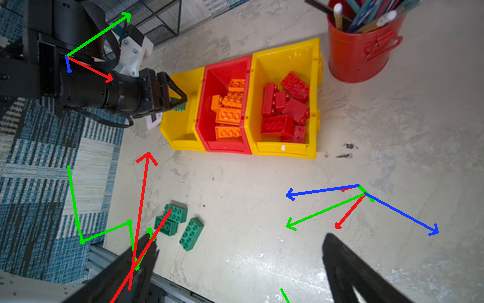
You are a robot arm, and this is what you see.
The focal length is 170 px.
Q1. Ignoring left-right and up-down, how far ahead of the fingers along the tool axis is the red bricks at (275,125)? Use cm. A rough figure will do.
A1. Close to 25 centimetres.

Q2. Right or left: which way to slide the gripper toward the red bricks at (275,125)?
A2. Right, that's it.

